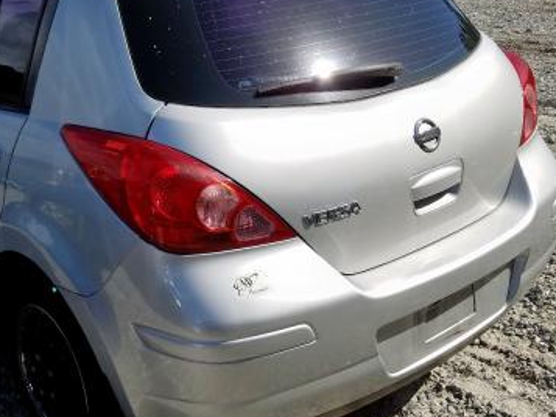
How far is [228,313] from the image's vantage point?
2125 millimetres

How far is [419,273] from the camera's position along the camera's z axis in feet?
8.21

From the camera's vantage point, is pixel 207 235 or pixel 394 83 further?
pixel 394 83

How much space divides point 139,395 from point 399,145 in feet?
3.51

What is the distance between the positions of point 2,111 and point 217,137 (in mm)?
983

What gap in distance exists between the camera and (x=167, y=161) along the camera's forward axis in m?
2.18

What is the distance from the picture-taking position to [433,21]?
3034mm

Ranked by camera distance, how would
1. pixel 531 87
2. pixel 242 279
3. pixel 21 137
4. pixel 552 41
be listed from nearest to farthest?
pixel 242 279 → pixel 21 137 → pixel 531 87 → pixel 552 41

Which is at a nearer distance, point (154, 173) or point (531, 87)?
point (154, 173)

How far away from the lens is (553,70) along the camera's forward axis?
870cm

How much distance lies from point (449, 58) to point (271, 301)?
4.03 feet

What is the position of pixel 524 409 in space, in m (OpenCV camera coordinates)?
(0.91, 0.76, 3.15)

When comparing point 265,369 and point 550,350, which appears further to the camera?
point 550,350

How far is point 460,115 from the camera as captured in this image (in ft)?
8.88

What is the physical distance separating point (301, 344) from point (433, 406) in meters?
1.17

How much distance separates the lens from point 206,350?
2.13 m

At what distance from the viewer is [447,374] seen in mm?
3405

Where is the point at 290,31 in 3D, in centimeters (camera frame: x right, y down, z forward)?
(4, -55, 254)

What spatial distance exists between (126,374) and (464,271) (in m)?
1.10

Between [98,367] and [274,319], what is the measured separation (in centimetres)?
64

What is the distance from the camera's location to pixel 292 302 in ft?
7.25

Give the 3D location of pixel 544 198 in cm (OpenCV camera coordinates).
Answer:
(95, -4, 301)

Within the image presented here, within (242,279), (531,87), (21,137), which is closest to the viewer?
(242,279)
